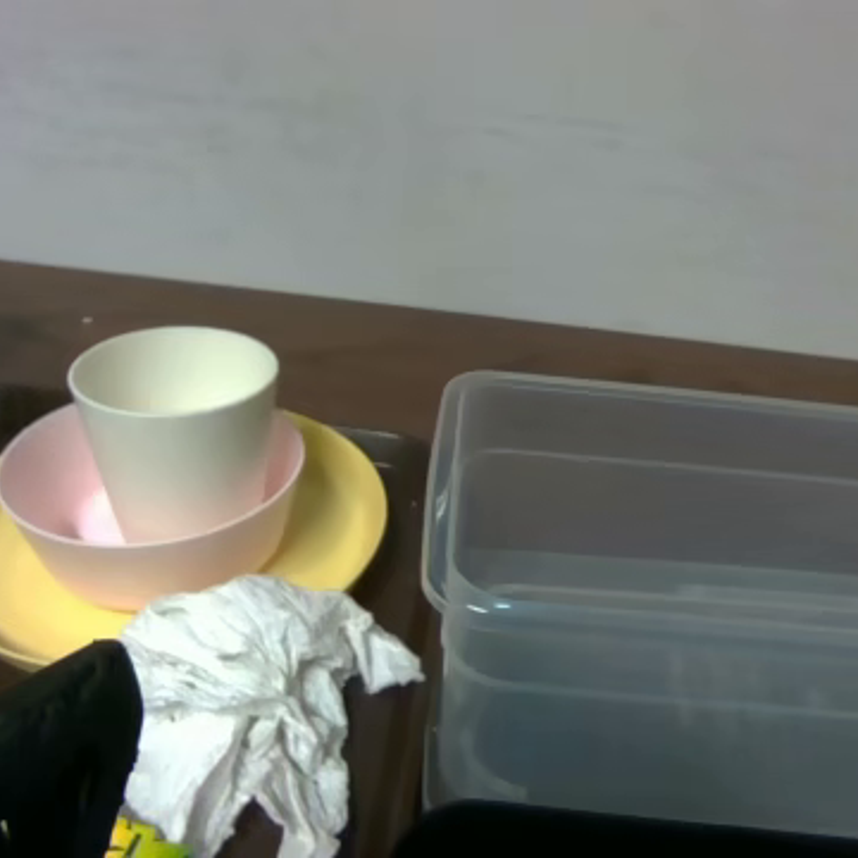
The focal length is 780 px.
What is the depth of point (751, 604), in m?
0.35
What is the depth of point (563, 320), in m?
0.62
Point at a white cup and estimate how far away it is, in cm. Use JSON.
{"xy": [170, 384], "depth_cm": 32.2}
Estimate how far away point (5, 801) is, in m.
0.07
